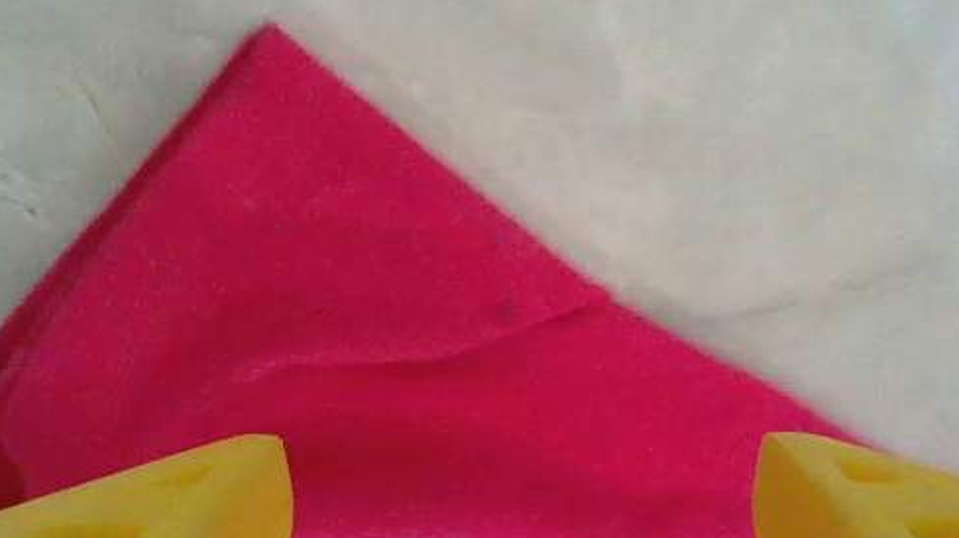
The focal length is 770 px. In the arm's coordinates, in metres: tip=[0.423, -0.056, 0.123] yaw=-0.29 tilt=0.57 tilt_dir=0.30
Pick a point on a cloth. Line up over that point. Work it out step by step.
Cloth: at (350, 279)
Going straight down, the gripper lands at: (313, 274)
Gap right in the image: about 0.009 m
Gap up in the image: about -0.002 m
Image right, in the arm's axes = (cos(yaw), sin(yaw)) = (cos(-0.29), sin(-0.29)) = (0.958, -0.286)
Image up, in the arm's axes = (-sin(yaw), cos(yaw)) = (0.286, 0.958)
Move = gap right * image right + gap up * image up = 0.009 * (0.958, -0.286) + (-0.002) * (0.286, 0.958) = (0.008, -0.004) m
Goal = tip + move = (0.423, -0.056) + (0.008, -0.004) = (0.431, -0.060) m
Distance to move = sqrt(0.008^2 + (-0.004)^2) = 0.009 m
Lined up already (within 0.02 m)? 0.009 < 0.02, so yes
